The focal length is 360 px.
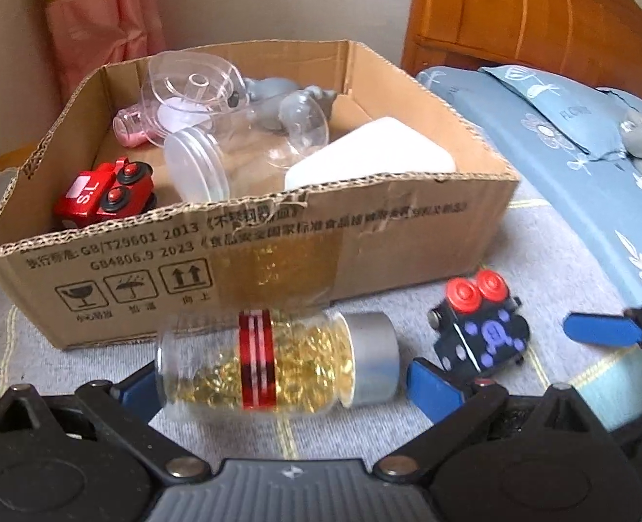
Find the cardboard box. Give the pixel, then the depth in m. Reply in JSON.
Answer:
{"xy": [247, 239], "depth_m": 0.136}

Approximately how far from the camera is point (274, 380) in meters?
0.118

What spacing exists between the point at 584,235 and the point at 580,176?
0.593 ft

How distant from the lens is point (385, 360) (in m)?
0.131

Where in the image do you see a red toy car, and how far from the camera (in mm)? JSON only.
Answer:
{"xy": [104, 196], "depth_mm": 170}

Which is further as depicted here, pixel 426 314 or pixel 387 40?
pixel 387 40

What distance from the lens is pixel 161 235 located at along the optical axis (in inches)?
4.72

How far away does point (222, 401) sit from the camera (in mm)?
114

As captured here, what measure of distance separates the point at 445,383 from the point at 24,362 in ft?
0.675

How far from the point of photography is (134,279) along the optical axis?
5.20 inches

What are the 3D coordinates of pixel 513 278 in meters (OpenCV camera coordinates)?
(0.131, 0.011, 0.222)

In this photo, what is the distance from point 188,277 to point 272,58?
0.849 feet

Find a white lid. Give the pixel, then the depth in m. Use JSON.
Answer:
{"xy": [373, 157], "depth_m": 0.193}

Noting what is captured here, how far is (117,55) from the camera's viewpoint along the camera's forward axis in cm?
53.7

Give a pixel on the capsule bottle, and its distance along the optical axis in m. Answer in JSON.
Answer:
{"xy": [276, 362], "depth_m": 0.121}

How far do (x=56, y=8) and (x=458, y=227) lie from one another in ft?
2.435

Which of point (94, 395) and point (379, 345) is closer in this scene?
point (94, 395)

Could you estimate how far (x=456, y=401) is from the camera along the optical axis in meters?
0.098

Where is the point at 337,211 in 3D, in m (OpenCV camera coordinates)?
(0.006, -0.019, 0.139)

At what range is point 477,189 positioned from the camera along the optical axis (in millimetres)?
153

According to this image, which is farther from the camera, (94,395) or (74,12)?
(74,12)
